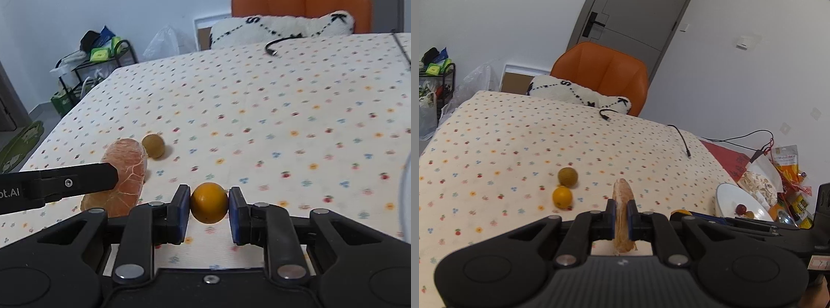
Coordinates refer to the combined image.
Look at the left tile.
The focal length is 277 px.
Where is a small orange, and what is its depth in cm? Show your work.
Pixel: (208, 203)
Opposite edges: (209, 182), (209, 224)
Apparent size = 224 - 182 = 42 px
True size ≈ 2.1 cm
Depth = focal length * true size / apparent size = 277 * 2.1 / 42 = 13.9 cm
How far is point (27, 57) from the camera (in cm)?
214.3
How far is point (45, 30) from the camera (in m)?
1.939
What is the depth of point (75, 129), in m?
0.407
